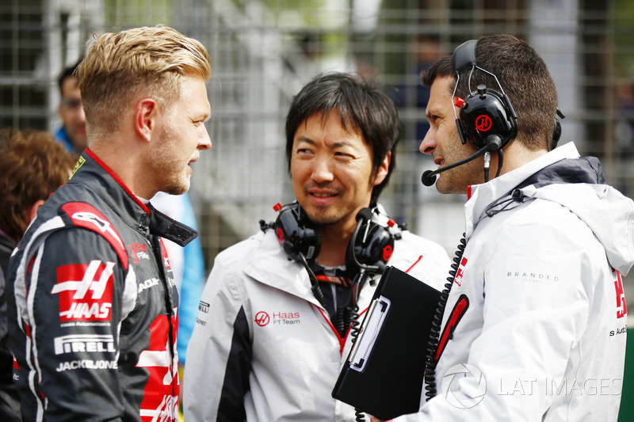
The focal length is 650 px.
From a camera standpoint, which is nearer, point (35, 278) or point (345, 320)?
point (35, 278)

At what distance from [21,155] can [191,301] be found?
1648 millimetres

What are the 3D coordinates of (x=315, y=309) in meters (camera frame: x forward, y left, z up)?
(2.72, 0.01, -0.42)

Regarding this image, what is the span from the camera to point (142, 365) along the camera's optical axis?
202 cm

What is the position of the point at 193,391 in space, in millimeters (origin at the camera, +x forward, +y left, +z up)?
(2734, 521, -764)

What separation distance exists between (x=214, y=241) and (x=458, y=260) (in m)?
3.79

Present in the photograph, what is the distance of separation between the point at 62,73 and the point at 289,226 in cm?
290

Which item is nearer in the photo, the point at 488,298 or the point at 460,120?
the point at 488,298

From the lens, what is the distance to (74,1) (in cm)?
562

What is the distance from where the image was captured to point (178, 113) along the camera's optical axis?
2.27 metres

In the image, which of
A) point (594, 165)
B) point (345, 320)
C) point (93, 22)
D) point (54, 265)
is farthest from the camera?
point (93, 22)

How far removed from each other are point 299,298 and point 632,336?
241cm

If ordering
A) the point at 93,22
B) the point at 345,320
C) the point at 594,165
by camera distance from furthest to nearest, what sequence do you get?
the point at 93,22
the point at 345,320
the point at 594,165

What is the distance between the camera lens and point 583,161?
6.95ft

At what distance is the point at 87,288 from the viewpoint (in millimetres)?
1824

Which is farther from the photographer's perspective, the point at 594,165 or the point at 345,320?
the point at 345,320

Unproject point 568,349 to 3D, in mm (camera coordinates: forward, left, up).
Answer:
(1762, -685, -378)

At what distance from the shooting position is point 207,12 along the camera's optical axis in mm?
5766

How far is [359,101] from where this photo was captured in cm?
298

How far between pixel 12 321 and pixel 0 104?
435 cm

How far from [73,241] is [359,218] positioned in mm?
1356

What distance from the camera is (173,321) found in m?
2.23

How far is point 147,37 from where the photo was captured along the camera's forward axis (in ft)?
7.35
